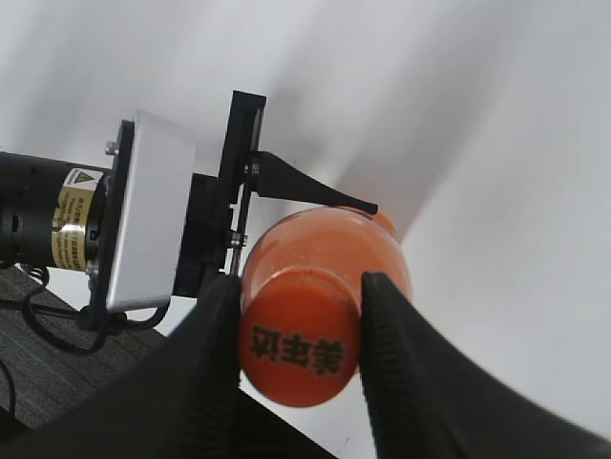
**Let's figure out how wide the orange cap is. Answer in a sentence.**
I'd say 2.7cm.

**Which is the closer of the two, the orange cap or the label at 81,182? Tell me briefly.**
The orange cap.

